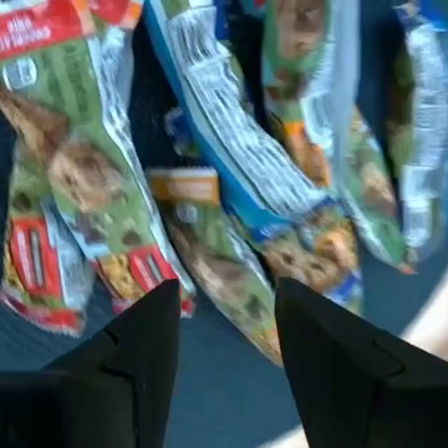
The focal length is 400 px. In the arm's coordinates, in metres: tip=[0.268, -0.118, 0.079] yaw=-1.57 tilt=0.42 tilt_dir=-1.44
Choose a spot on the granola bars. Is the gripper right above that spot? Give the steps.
Granola bars: at (204, 187)
Where the gripper would land: (163, 237)
Offset right in the image ≈ 0.019 m
Offset up in the image ≈ 0.019 m
Image right, in the arm's axes = (cos(yaw), sin(yaw)) = (cos(-1.57), sin(-1.57)) = (0.001, -1.000)
Image up, in the arm's axes = (-sin(yaw), cos(yaw)) = (1.000, 0.001)
Move = offset right * image right + offset up * image up = 0.019 * (0.001, -1.000) + 0.019 * (1.000, 0.001) = (0.019, -0.019) m
Target = tip + move = (0.268, -0.118) + (0.019, -0.019) = (0.287, -0.137) m
Length of the move = sqrt(0.019^2 + (-0.019)^2) = 0.027 m
Lined up (within 0.02 m)? 0.027 >= 0.02, so no
